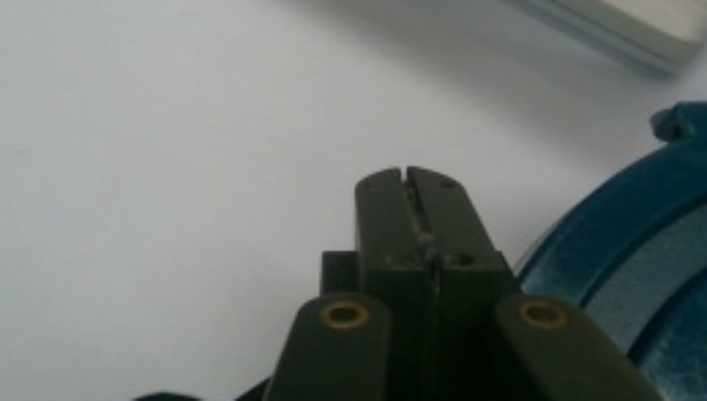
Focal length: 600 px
The camera is separated from point (x=626, y=17) by 0.177 m.
The image puts point (x=470, y=28) at a depth of 0.193 m.
The z-distance from the camera to point (x=397, y=317) is 0.079 m.
Point (x=96, y=1) is farther from the camera than point (x=6, y=355) by 0.041 m.
The range from the camera to point (x=514, y=23) is 0.193 m.
Relative to the camera, point (x=552, y=47) sits at a depth of 0.189 m.
distance from point (x=96, y=1) to point (x=514, y=23) is roughly 0.141 m
